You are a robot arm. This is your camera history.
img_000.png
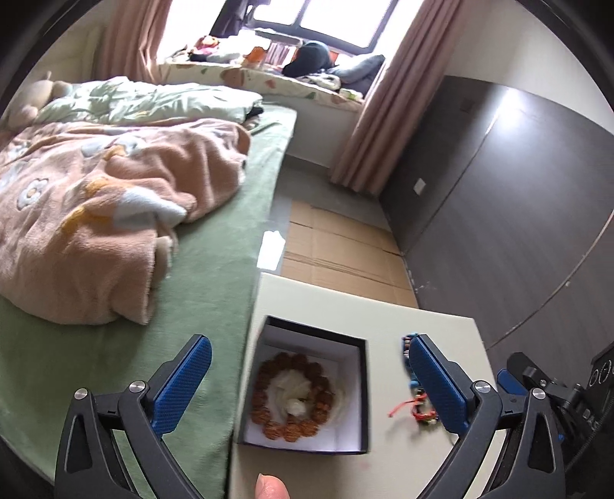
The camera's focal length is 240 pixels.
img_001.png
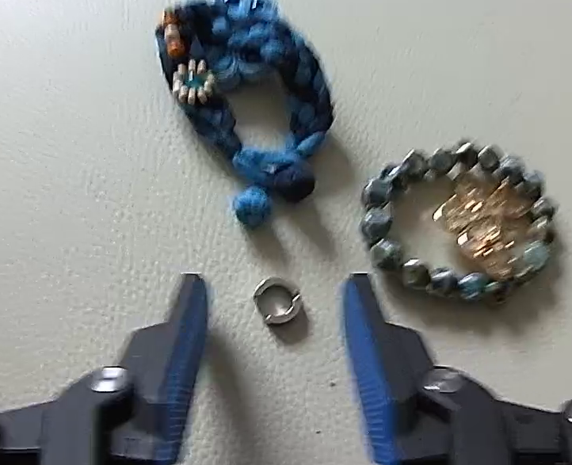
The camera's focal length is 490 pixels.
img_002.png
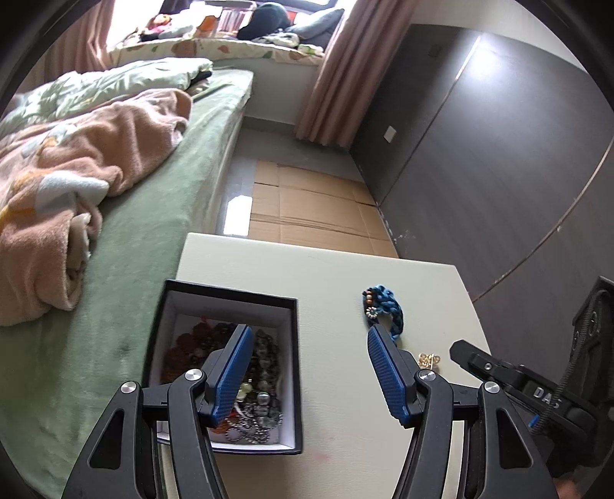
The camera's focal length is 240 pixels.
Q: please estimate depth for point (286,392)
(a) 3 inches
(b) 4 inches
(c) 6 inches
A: c
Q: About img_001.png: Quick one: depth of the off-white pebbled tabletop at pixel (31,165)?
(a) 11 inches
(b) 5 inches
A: b
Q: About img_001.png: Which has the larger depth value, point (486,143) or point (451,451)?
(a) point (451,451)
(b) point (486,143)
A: b
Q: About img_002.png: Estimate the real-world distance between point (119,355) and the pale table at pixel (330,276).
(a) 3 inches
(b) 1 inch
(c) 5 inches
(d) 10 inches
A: d
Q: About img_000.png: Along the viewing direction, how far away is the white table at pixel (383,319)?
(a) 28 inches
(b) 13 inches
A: b
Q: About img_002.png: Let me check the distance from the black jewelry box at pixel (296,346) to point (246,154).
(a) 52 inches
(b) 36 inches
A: a
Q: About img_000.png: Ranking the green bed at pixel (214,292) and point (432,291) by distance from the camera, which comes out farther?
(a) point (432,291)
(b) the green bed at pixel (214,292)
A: a
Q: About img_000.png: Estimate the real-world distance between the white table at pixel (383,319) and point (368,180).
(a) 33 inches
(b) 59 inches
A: b
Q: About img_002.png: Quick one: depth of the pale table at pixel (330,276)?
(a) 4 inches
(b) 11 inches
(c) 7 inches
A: b
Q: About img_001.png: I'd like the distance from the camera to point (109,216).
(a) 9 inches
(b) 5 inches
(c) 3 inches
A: b
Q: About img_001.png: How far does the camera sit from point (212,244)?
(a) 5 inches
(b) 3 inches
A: a
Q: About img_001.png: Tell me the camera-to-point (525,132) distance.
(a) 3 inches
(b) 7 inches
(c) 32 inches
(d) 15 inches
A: b
